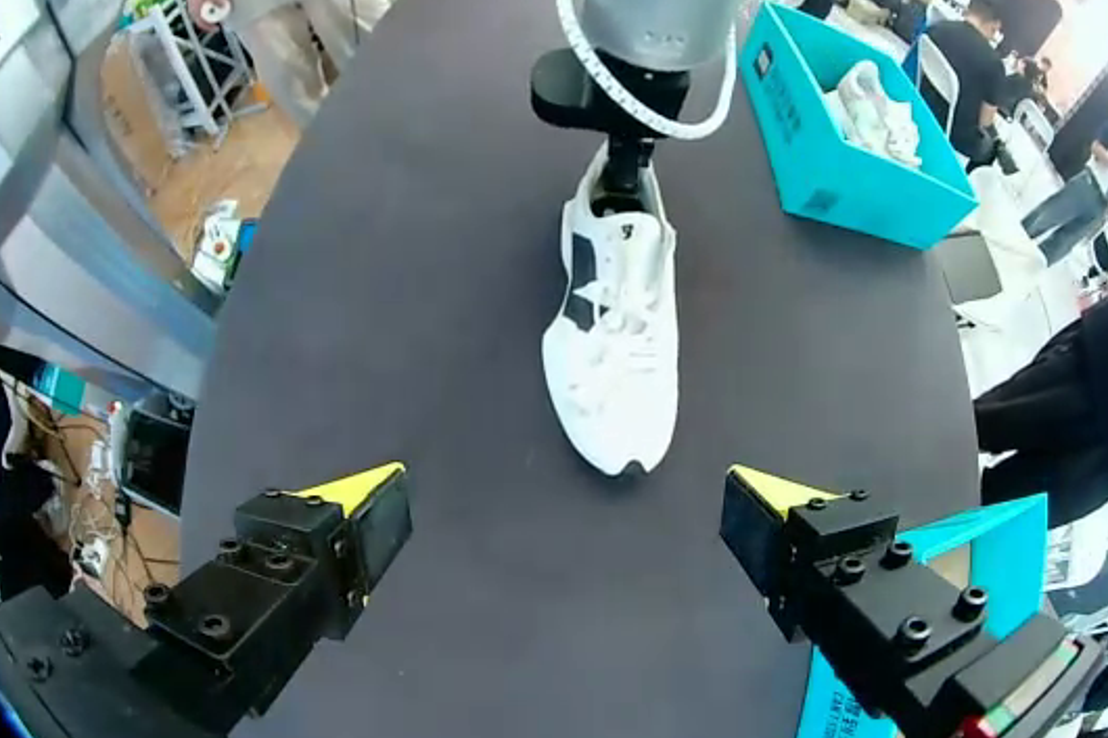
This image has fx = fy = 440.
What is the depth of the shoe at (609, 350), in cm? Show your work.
Real span ≈ 20.4 cm
Opposite edges: (609, 214), (609, 475)
Span in pixels = 475 − 214 = 261 px
Distance = focal length × real span ÷ span in pixels = 440 × 20.4 ÷ 261 = 34.4 cm
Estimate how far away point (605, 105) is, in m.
0.29
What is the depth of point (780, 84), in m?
0.51
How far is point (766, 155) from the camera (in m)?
0.55
